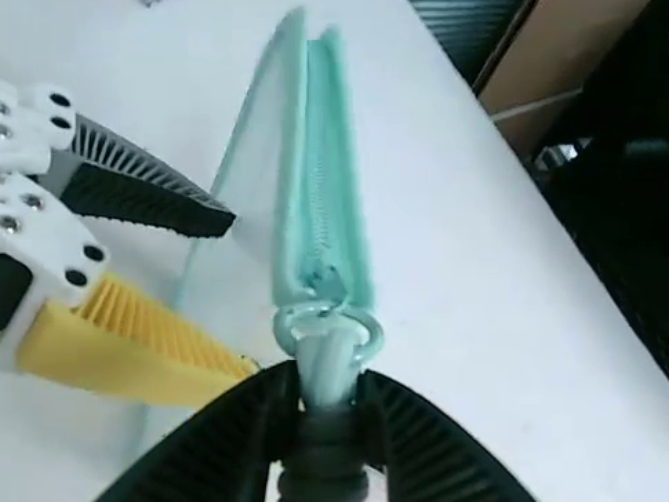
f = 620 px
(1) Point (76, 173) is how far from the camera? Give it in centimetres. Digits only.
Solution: 19.1
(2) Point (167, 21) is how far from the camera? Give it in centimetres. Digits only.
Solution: 49.8
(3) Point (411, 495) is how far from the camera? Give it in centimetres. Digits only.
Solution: 9.3
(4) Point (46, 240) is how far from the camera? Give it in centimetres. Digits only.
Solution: 16.1
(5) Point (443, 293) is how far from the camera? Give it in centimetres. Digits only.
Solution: 46.9
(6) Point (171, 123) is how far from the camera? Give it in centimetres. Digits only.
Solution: 44.9
